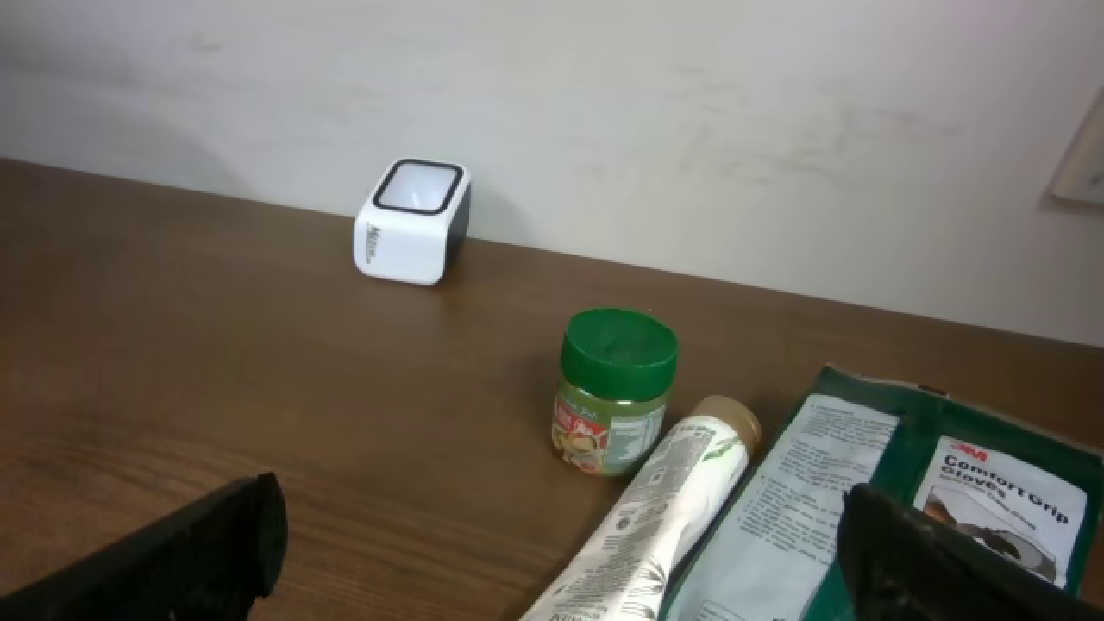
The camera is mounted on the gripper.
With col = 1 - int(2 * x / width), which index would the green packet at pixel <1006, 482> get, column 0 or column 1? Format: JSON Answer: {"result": "column 0"}
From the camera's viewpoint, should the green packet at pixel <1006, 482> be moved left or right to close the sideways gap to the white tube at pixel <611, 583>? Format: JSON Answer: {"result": "left"}
